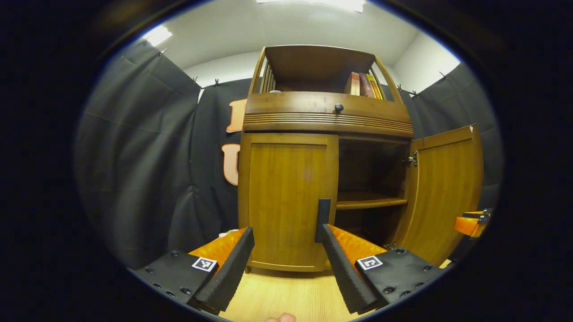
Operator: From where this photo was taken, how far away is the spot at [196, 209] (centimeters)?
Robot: about 85.4 centimeters
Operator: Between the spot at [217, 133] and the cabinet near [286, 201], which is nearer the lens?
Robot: the cabinet near [286, 201]
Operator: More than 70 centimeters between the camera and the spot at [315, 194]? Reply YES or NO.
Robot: NO
